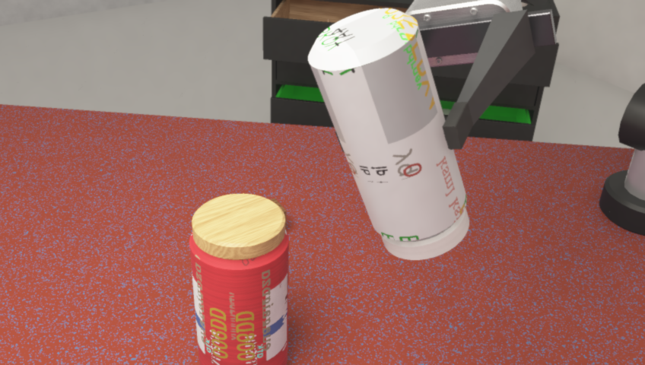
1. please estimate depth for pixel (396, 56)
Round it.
approx. 13 in
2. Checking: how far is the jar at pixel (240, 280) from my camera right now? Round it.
approx. 20 in
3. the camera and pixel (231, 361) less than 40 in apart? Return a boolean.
true
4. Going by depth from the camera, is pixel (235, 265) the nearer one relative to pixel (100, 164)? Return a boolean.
true
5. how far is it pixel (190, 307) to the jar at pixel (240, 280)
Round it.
approx. 7 in
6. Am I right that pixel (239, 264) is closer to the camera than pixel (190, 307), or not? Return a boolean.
true
